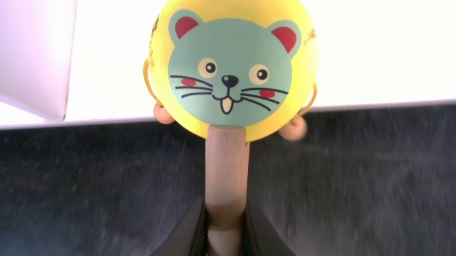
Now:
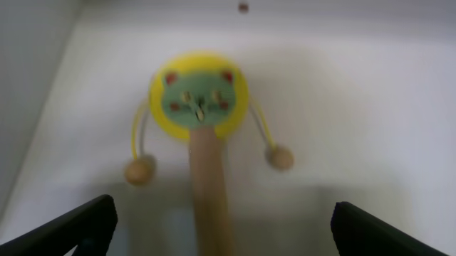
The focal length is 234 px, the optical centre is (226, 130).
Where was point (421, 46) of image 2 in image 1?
out of view
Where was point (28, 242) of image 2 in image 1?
on the gripper
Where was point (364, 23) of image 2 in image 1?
out of view
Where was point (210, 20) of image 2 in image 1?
out of view
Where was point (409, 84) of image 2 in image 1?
out of view
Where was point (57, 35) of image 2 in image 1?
out of view
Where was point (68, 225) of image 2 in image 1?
on the gripper
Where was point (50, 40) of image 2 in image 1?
out of view
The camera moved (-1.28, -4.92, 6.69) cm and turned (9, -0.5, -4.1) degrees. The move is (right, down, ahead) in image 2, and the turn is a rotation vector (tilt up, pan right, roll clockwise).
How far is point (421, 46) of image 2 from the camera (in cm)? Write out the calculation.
Match in image 1: out of view, so can't triangulate
Depth ≈ 16.9 cm
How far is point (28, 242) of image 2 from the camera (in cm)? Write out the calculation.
Match in image 1: it moves with the camera, so can't triangulate
Depth ≈ 6.3 cm
